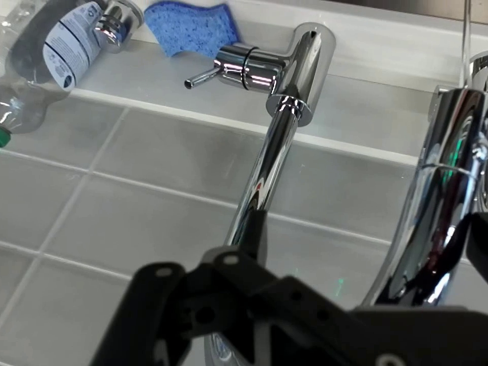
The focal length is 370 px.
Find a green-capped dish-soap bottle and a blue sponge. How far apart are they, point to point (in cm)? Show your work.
Green-capped dish-soap bottle: at (72, 27), depth ≈ 43.9 cm
Blue sponge: at (192, 28), depth ≈ 45.9 cm
Gap across the image ≈ 13.5 cm
Depth gap = 45.9 − 43.9 = 2.0 cm
Straight-line distance = √(gap across the image² + depth gap²) = √(13.5² + 2.0²) = 13.6 cm
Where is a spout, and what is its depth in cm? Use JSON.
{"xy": [415, 274], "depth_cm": 15.0}
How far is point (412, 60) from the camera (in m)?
0.44
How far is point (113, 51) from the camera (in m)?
0.47
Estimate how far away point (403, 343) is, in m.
0.08
